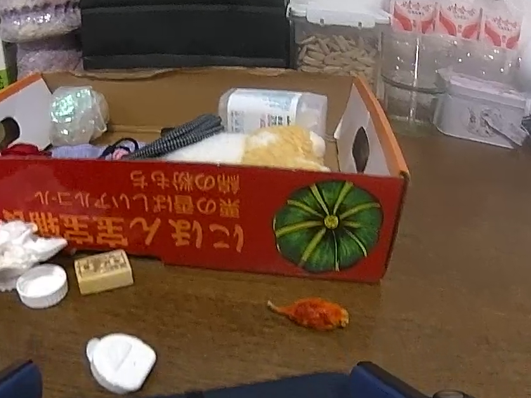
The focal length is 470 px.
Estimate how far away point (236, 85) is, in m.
0.44
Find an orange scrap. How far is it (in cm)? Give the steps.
Position in the image: (314, 313)
Edge pixels: (276, 314), (348, 314)
Apparent size = 348 − 276 = 72 px
True size ≈ 3.9 cm
Distance from the camera = focal length × true size / apparent size = 470 × 3.9 / 72 = 25.5 cm
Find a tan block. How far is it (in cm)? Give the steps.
Position in the image: (104, 272)
Edge pixels: (76, 277), (131, 267)
Apparent size = √((131 − 76)² + (277 − 267)²) = 56 px
True size ≈ 3.2 cm
Distance from the camera = focal length × true size / apparent size = 470 × 3.2 / 56 = 26.9 cm
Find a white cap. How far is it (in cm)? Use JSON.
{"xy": [42, 288], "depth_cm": 26.3}
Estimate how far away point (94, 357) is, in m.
0.21
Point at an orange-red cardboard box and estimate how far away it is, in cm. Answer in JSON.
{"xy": [133, 207], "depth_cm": 26.6}
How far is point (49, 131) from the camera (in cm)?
45.9
